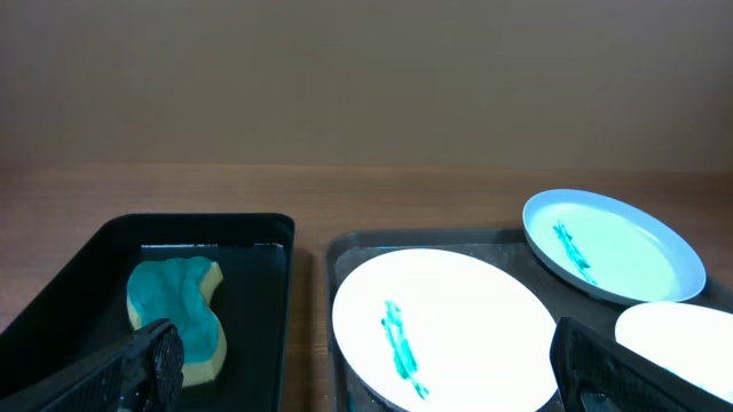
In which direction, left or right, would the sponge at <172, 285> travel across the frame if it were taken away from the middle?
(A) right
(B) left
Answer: (B)
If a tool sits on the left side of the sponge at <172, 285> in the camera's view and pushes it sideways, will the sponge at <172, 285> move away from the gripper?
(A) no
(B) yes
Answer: (A)
